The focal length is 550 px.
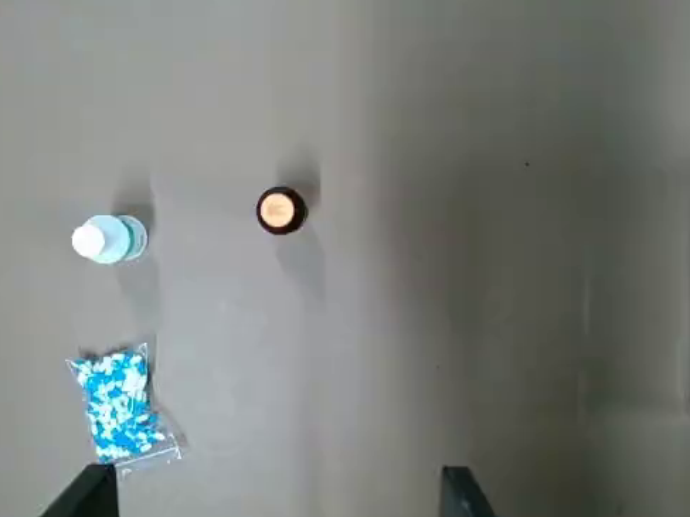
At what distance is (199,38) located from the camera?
0.560 meters

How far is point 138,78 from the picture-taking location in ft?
1.836

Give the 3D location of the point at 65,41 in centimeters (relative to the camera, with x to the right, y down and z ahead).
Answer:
(-28.4, -22.1, 55.5)

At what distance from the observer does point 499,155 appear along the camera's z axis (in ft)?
1.899

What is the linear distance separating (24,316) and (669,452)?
2.356 feet

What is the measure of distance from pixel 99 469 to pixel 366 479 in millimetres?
511

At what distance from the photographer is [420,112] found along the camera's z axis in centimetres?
57.3

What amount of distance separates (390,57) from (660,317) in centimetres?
39.3

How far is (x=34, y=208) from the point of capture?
56.3cm

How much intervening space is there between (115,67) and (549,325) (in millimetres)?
523

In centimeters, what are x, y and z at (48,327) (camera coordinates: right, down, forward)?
(-32.1, 7.5, 57.1)

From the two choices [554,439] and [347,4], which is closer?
[347,4]

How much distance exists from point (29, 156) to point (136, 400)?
281 millimetres

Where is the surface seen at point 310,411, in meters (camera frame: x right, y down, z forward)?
(-0.037, 0.167, 0.588)

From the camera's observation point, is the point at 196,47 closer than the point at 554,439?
Yes

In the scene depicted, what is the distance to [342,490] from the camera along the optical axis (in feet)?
1.950

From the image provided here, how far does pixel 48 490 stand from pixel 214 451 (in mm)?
197

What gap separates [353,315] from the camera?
22.96 inches

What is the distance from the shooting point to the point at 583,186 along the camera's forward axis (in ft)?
1.917

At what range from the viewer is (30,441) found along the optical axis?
577 millimetres
